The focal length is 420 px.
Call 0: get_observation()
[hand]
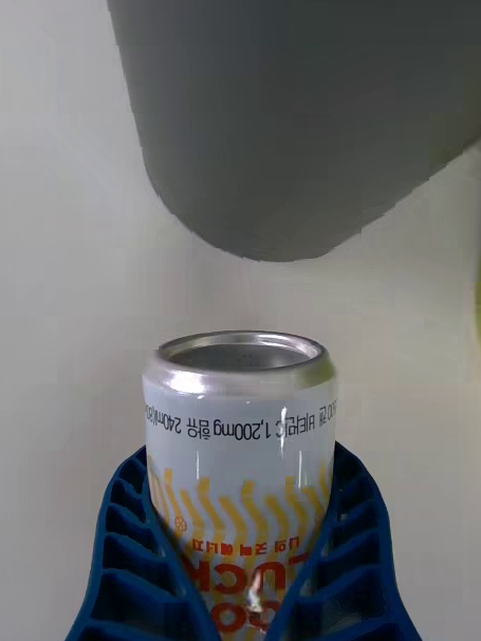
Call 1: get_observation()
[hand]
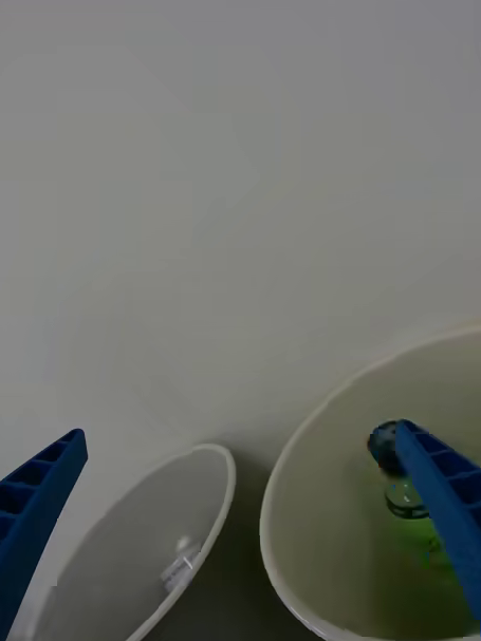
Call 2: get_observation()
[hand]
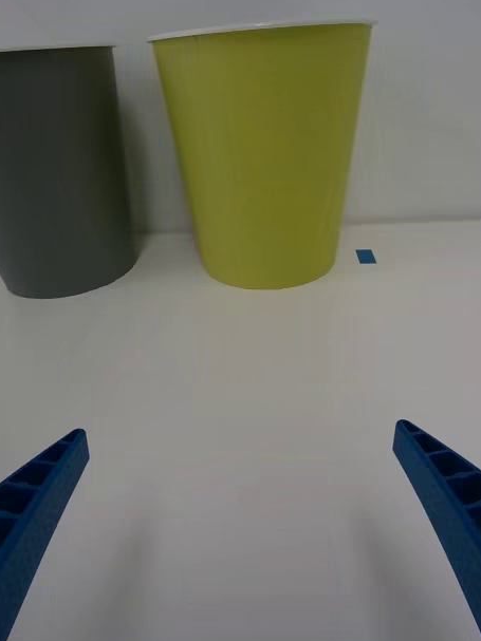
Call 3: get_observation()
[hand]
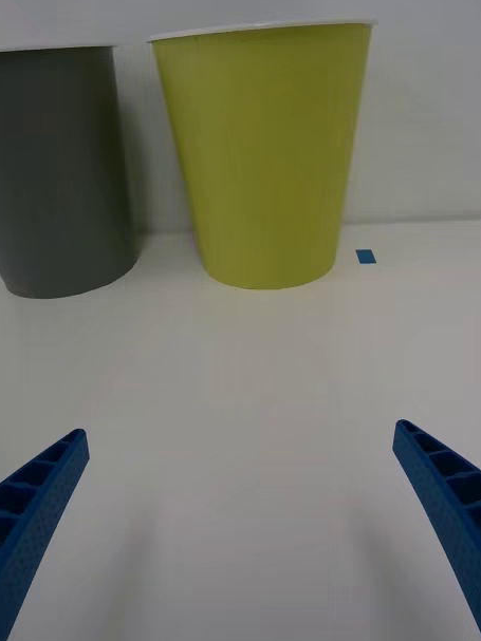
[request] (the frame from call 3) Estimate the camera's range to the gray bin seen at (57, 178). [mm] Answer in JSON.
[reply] {"result_mm": 383}
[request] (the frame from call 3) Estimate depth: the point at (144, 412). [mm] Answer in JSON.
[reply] {"result_mm": 298}
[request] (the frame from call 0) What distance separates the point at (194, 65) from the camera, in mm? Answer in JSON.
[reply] {"result_mm": 122}
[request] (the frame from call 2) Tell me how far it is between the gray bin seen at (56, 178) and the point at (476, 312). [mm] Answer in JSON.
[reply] {"result_mm": 406}
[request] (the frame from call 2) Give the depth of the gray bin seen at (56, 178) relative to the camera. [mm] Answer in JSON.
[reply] {"result_mm": 382}
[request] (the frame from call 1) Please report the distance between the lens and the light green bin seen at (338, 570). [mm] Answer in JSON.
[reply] {"result_mm": 259}
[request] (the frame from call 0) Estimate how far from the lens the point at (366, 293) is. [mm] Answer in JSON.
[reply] {"result_mm": 255}
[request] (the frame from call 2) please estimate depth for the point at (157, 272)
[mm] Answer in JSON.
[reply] {"result_mm": 488}
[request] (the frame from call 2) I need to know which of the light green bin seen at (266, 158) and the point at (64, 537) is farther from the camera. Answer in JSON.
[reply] {"result": "light green bin seen at (266, 158)"}
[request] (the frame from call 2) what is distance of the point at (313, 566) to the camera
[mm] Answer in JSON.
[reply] {"result_mm": 203}
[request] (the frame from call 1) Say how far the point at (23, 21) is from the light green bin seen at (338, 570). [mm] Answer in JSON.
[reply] {"result_mm": 450}
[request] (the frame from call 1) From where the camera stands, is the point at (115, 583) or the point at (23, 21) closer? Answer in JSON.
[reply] {"result": "point at (23, 21)"}
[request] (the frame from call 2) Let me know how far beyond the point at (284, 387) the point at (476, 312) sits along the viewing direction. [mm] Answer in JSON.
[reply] {"result_mm": 66}
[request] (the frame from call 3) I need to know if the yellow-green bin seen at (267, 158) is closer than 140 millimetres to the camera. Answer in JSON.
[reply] {"result": false}
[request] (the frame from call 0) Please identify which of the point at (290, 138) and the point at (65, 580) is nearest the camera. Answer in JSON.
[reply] {"result": "point at (290, 138)"}
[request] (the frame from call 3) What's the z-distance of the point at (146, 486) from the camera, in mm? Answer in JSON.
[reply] {"result_mm": 247}
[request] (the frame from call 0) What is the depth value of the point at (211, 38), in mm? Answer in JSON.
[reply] {"result_mm": 109}
